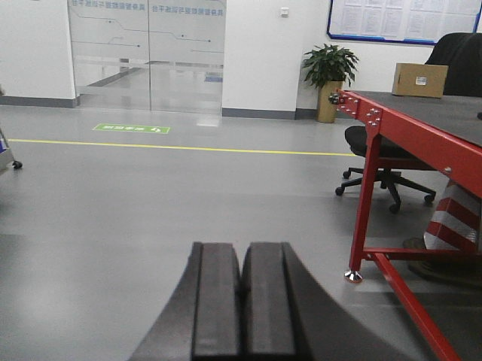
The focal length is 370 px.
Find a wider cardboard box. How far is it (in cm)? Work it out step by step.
Pixel: (416, 79)
Endpoints: (394, 78), (444, 82)
Size in pixels = sqrt((444 - 394)**2 + (82 - 78)**2) = 50 px
True size ~ 22.4 cm
Depth = focal length * true size / size in pixels = 370 * 22.4 / 50 = 165.8 cm
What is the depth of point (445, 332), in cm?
135.5
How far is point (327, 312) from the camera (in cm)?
8.0
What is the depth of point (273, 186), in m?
2.60
